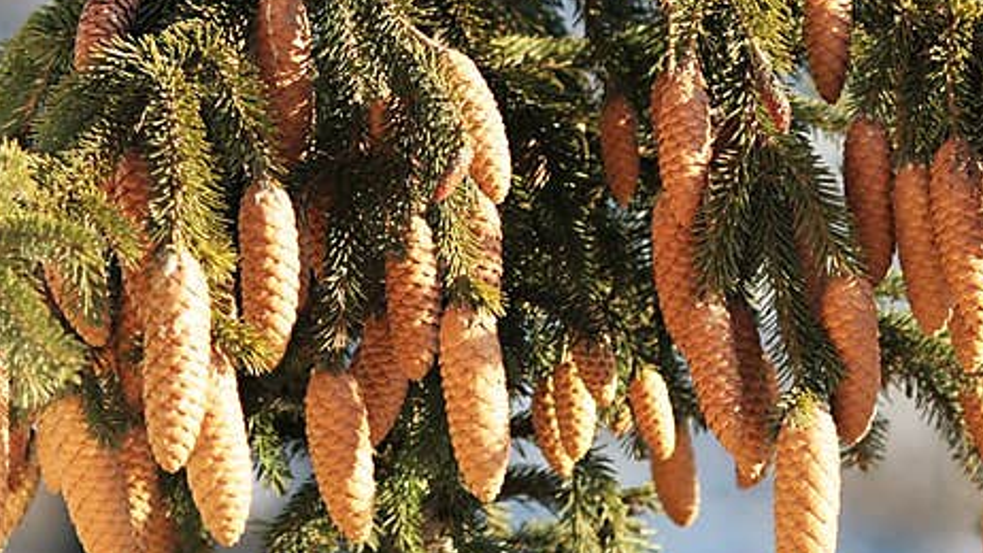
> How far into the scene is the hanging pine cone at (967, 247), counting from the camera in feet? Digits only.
5.1
